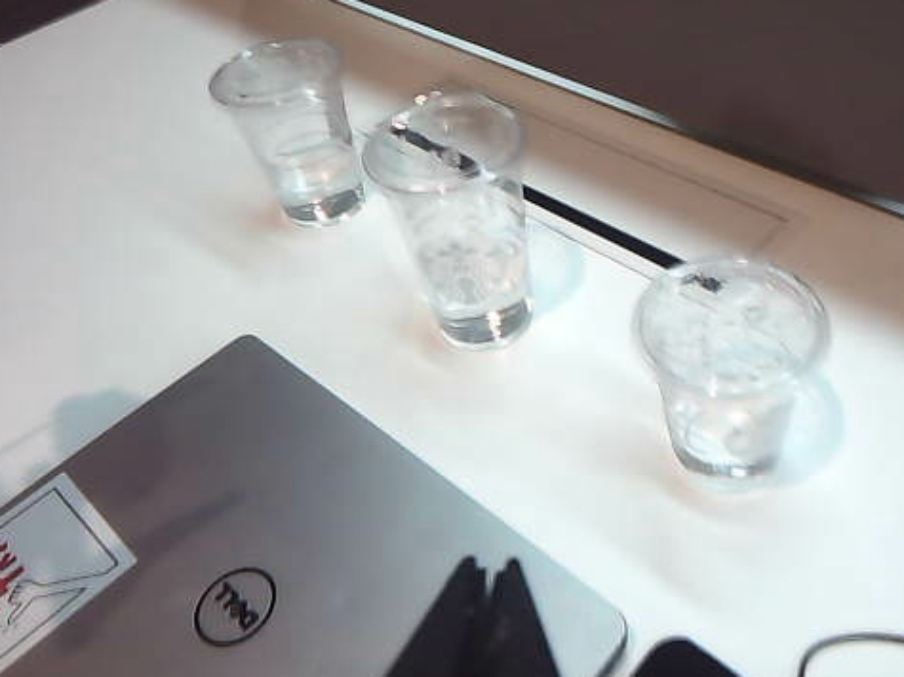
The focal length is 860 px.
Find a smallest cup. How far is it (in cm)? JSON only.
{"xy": [731, 329], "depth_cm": 42.3}
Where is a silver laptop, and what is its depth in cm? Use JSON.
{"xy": [271, 552], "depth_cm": 45.3}
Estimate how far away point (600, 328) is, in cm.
57.8
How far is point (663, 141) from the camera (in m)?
0.733
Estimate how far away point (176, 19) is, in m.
1.014
